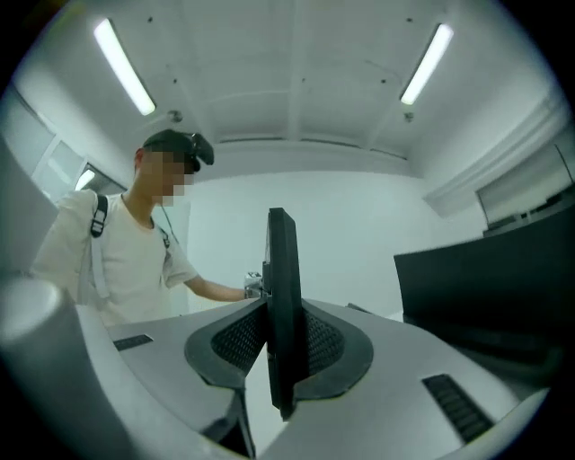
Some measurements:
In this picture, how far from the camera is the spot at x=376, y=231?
1683 millimeters
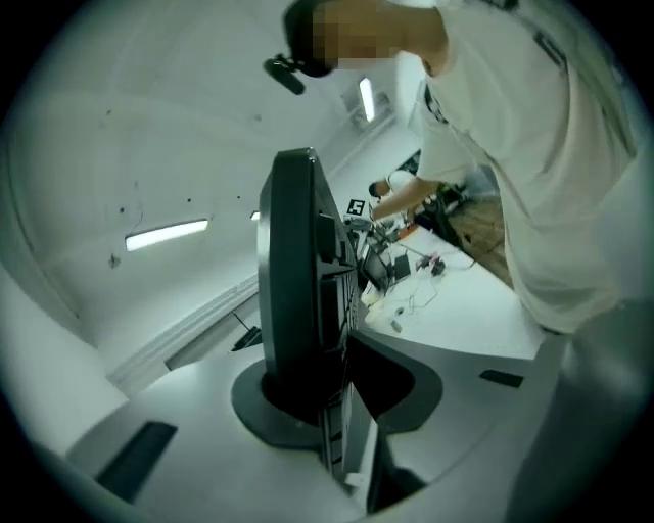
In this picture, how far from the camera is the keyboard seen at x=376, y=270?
1239 millimeters
